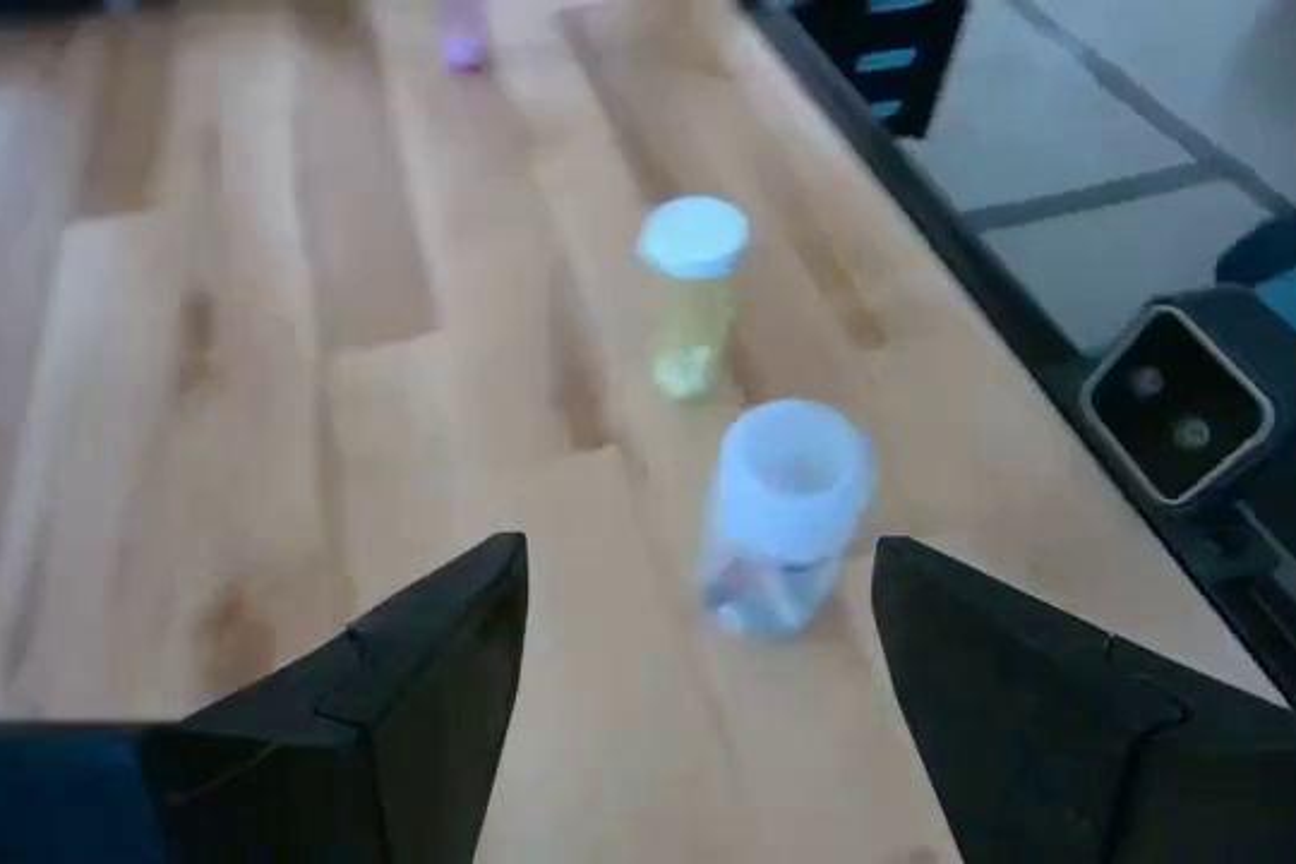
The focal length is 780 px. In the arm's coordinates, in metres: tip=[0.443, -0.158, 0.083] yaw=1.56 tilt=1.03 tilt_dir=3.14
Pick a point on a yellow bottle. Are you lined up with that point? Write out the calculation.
Yellow bottle: pixel (690, 298)
Spot straight below the gripper: (696, 776)
Gap right in the picture ≈ 0.001 m
Gap up in the picture ≈ 0.110 m
Picture right, in the arm's axes = (cos(yaw), sin(yaw)) = (cos(1.56), sin(1.56)) = (0.011, 1.000)
Picture up, in the arm's axes = (-sin(yaw), cos(yaw)) = (-1.000, 0.011)
Move = gap right · picture right + gap up · picture up = 0.001 · (0.011, 1.000) + 0.110 · (-1.000, 0.011) = (-0.110, 0.002) m
Target = tip + move = (0.443, -0.158) + (-0.110, 0.002) = (0.333, -0.156) m
Length of the move = √((-0.110)² + 0.002²) = 0.110 m
Lined up (within 0.02 m)? 0.110 ≥ 0.02, so no
